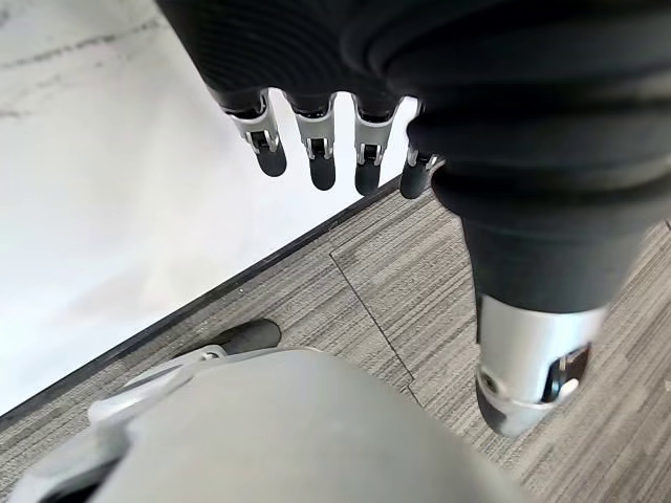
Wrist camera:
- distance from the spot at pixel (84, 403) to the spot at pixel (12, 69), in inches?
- About 20in.
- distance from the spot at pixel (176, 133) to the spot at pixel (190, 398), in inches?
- About 7in.
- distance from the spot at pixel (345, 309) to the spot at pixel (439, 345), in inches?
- About 8in.
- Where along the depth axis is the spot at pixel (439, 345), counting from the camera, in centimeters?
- About 63cm.
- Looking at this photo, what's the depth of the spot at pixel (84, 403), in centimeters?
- About 48cm.
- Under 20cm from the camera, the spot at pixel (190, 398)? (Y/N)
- Y.
